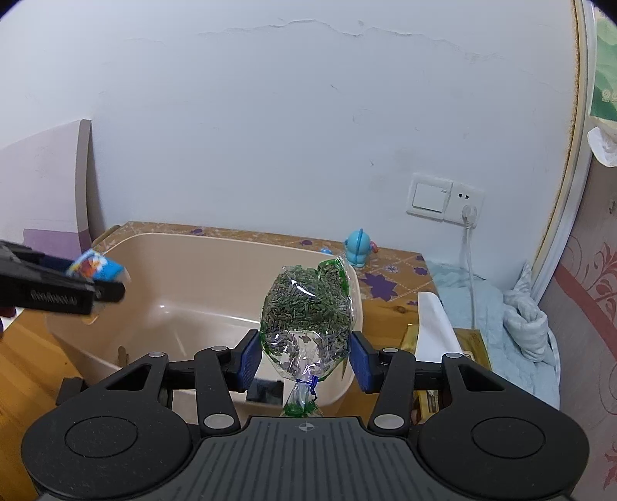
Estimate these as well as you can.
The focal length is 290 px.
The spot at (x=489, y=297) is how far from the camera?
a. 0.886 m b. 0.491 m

b

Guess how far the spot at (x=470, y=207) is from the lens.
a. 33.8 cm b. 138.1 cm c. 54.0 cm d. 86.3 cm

c

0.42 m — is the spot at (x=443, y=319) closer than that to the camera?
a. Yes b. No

a

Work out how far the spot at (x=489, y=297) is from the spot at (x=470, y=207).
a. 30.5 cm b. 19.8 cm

b

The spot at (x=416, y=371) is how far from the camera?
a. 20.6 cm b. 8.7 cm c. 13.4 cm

b

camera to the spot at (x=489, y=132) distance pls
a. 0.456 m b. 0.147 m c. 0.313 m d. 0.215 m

a

